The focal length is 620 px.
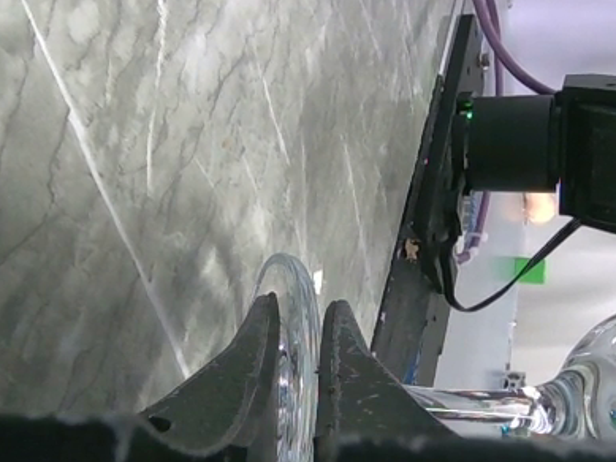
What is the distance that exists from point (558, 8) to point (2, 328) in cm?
65.9

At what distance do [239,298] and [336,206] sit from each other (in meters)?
0.077

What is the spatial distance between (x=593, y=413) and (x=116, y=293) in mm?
127

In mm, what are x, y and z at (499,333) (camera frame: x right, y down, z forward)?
(221, 118, 705)

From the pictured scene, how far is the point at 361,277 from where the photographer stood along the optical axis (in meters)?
0.278

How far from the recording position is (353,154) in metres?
0.264

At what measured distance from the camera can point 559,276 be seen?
1145mm

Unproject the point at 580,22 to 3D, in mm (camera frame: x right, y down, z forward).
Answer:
(287, -219, 639)

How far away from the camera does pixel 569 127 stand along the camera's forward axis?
0.357 meters

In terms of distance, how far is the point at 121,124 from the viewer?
0.136 meters

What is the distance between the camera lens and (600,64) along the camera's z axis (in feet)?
2.205

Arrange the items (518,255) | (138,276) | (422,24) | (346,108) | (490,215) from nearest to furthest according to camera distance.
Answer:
1. (138,276)
2. (346,108)
3. (422,24)
4. (490,215)
5. (518,255)

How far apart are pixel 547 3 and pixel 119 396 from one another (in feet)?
2.081

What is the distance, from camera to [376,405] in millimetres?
83

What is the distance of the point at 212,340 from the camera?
6.74 inches

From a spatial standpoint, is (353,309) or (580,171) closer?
(353,309)

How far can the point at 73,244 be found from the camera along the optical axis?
0.411ft

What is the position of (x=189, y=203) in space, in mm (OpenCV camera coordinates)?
(-30, -7, 159)

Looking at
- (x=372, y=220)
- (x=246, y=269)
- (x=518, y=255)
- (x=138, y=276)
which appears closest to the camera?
(x=138, y=276)

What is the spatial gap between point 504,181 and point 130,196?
11.75 inches

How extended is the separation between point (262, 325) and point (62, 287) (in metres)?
0.040

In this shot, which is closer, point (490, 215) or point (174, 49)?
point (174, 49)
